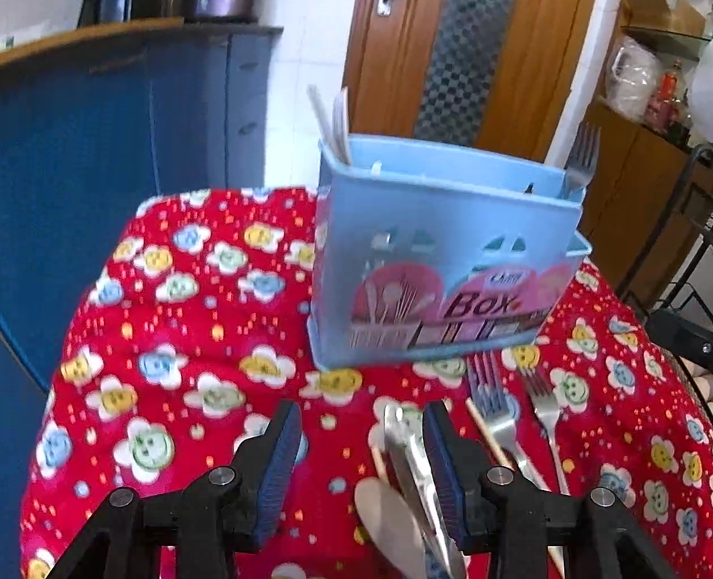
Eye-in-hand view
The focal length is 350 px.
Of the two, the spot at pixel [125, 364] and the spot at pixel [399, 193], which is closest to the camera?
the spot at pixel [399, 193]
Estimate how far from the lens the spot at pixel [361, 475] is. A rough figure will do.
roughly 17 cm
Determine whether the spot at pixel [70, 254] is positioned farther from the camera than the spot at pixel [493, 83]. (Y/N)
N
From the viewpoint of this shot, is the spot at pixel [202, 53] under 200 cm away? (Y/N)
Y
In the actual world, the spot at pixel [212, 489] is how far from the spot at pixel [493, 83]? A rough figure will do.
roughly 145 cm
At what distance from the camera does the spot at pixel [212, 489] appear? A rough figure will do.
roughly 7 cm
